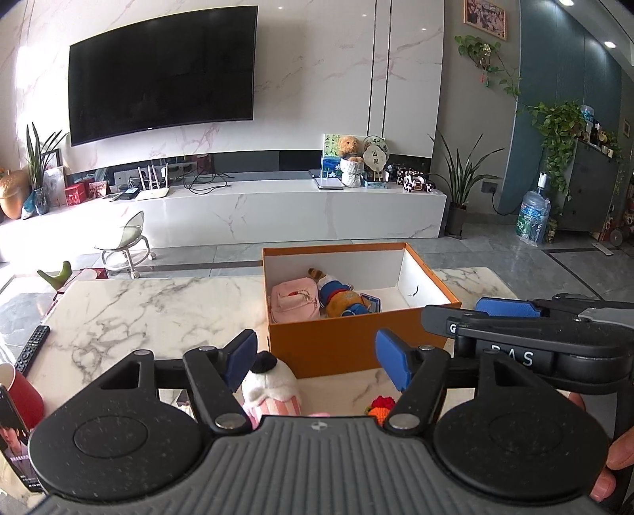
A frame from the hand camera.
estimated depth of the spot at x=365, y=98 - 1.58 m.
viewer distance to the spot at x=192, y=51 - 1.17 m.
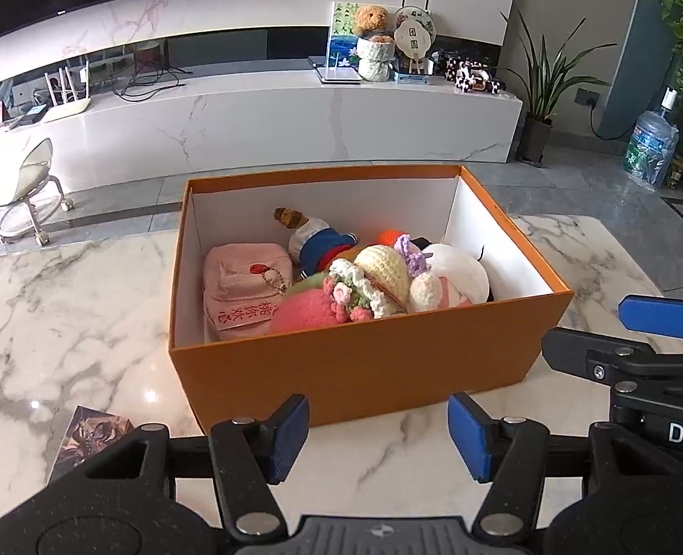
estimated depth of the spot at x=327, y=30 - 1.45 m.
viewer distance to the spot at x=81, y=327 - 0.38 m.
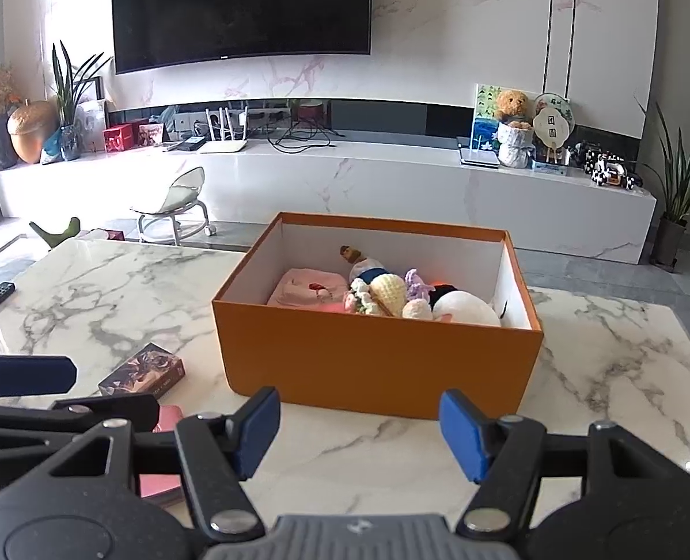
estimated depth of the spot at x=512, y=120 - 1.49 m.
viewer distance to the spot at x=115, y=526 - 0.05 m.
